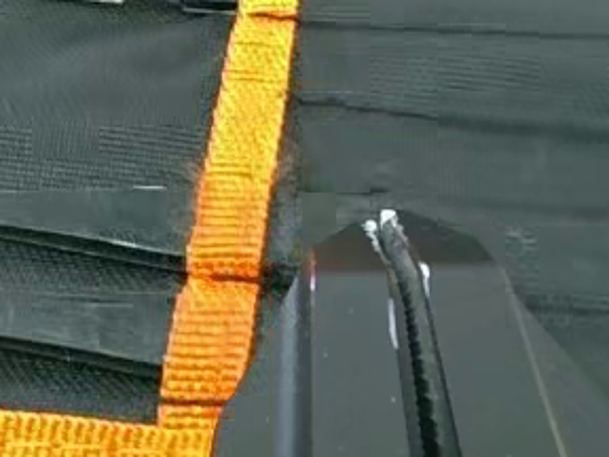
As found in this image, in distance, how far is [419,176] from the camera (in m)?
0.116

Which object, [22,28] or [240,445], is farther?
[22,28]

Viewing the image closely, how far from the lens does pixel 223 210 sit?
0.367 feet

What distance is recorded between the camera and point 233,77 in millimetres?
127

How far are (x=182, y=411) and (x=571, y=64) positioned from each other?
77mm

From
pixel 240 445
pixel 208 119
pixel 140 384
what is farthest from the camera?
pixel 208 119

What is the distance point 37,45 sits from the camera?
13.6 cm

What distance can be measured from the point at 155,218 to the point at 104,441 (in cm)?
3.0

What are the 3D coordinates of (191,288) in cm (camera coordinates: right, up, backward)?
(-1.4, -0.7, -10.5)

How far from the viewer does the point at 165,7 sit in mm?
140

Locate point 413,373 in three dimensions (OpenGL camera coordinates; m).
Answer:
(0.009, -0.012, -0.068)

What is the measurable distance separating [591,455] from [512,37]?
8.2 centimetres

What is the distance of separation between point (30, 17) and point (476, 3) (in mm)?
76

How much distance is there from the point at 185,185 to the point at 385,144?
0.029m

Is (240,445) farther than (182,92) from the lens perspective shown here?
No

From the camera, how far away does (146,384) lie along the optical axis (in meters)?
0.100

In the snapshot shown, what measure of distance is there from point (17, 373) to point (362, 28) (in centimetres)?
7.3

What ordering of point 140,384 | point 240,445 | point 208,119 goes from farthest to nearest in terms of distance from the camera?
point 208,119, point 140,384, point 240,445

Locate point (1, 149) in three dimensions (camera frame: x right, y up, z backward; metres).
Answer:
(-0.045, 0.012, -0.122)

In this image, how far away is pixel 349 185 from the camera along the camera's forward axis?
0.379ft

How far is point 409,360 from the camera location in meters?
0.068

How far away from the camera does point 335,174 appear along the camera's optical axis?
0.382 feet

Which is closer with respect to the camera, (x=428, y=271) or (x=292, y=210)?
(x=428, y=271)
